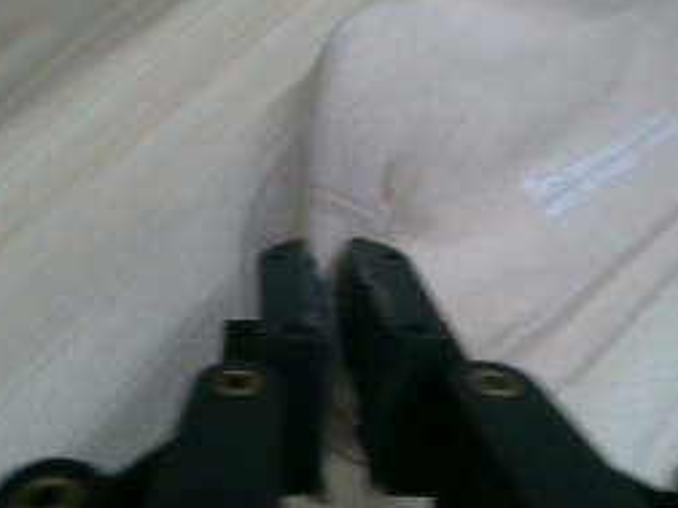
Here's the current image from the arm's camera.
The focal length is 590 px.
Prompt: quick check: point (472, 63) or point (114, 458) closer to cam?
Response: point (114, 458)

Prompt: checking depth order, point (665, 310) or point (343, 353) nearer the camera?
Response: point (343, 353)

Prompt: Compute the depth of point (563, 79) in camera coordinates.
Response: 14.1 centimeters

Prompt: i need the depth for point (39, 92)
Response: 14.1 centimeters

Prompt: Using depth, how far is point (472, 63) from point (563, 79)?
Response: 2.1 centimeters

Prompt: Based on this photo, what's the distance between point (25, 307) and point (114, 458)?
Response: 3.8 centimeters

Prompt: What distance separates point (25, 307) from the camera?
Response: 11.9 centimeters

